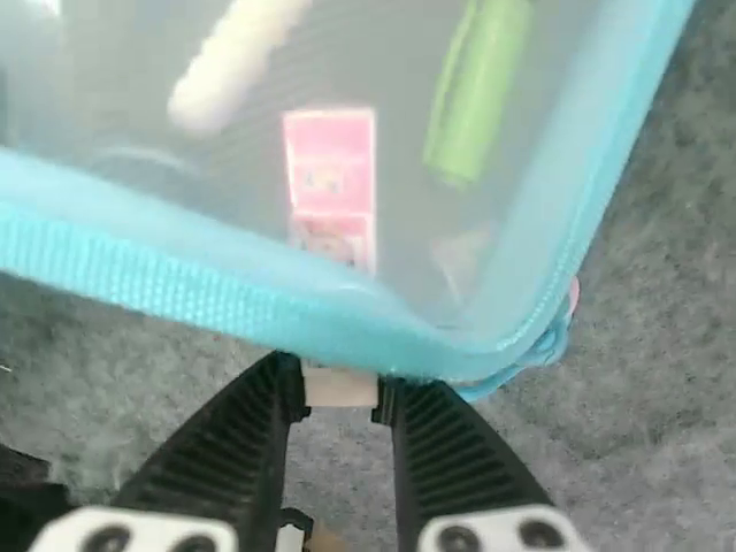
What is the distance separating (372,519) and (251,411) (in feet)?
0.630

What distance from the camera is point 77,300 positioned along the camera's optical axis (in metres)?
0.208

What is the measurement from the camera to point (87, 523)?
74 millimetres

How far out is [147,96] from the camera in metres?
0.167

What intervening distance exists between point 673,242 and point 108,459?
265 millimetres

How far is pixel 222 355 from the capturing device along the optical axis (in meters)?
0.220

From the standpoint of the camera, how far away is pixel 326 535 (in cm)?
27.0

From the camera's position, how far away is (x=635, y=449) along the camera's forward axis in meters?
0.242

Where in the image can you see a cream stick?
(235, 59)

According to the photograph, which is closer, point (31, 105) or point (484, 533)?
point (484, 533)

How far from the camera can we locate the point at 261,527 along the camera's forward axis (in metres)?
0.081

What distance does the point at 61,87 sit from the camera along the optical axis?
0.165m

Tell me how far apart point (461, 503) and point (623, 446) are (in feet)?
0.632

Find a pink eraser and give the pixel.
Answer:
(329, 184)

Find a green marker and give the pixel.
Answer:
(474, 92)

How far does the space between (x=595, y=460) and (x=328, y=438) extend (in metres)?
0.126

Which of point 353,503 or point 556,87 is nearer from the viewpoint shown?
point 556,87

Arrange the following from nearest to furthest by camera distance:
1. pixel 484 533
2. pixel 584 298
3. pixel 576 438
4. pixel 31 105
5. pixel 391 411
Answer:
pixel 484 533 → pixel 391 411 → pixel 31 105 → pixel 584 298 → pixel 576 438

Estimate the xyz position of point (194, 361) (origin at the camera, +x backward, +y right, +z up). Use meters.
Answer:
(-0.221, -0.078, -0.036)

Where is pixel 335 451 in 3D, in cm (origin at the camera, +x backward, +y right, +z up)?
(-24.4, -2.1, -8.2)
